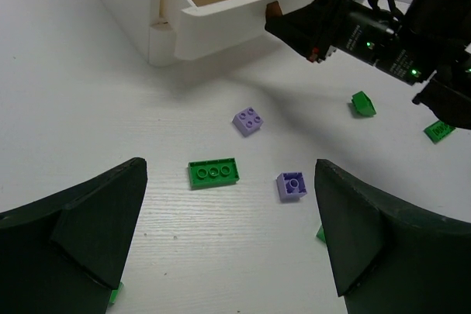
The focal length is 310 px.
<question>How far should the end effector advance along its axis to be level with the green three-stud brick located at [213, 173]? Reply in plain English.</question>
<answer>That'd be 13.2 centimeters.</answer>
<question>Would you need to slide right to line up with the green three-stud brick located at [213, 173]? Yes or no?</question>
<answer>no</answer>
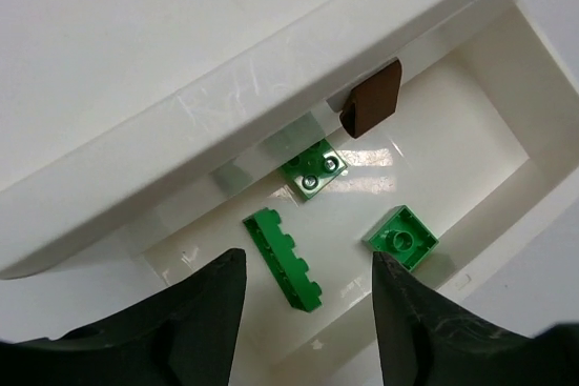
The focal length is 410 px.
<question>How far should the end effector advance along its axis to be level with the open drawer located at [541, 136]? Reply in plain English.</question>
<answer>That'd be 12.6 centimeters.</answer>
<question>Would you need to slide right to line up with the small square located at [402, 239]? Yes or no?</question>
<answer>yes</answer>
